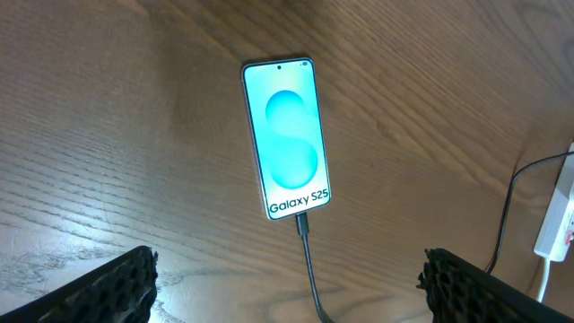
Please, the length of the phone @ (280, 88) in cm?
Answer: Maybe 14.4 cm.
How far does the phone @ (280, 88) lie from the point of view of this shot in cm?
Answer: Close to 26.4 cm.
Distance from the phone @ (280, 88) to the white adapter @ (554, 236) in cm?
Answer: Somewhere around 53.1 cm.
